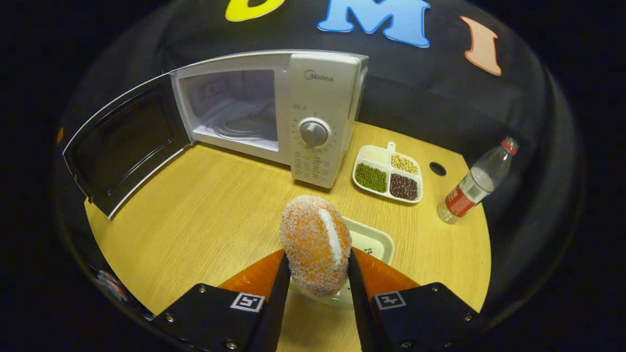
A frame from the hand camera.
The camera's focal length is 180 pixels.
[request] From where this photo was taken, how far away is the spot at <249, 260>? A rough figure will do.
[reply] 23 centimeters
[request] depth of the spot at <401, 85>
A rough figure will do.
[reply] 41 centimeters
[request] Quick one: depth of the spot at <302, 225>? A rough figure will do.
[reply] 13 centimeters
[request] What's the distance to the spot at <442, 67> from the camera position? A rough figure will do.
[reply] 31 centimeters
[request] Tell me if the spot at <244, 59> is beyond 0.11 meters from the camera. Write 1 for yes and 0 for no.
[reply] 1
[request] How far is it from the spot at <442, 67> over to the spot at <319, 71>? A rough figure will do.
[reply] 46 centimeters
